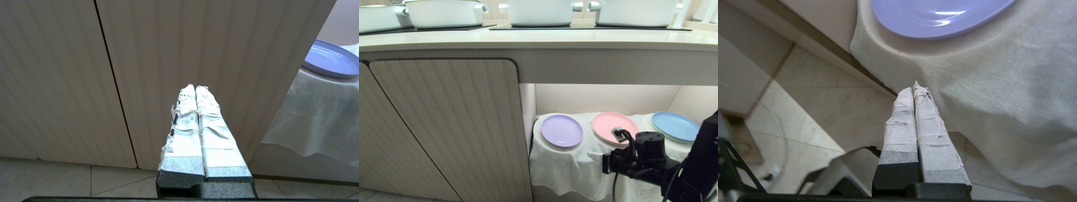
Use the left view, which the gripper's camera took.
**Question:** Depth reading at the plate at [331, 60]?
**Answer:** Approximately 20.4 in

**Question:** How far is the point at [38, 165] from where the picture was taken?
**Answer:** Approximately 29.9 in

**Question:** The point at [32, 77] is how far from the camera?
**Answer:** Approximately 17.2 in

**Question:** please estimate depth for the point at [294, 99]
**Answer:** Approximately 18.3 in

**Question:** Please tell me the depth of the point at [289, 44] as seen from the camera.
**Answer:** Approximately 13.7 in

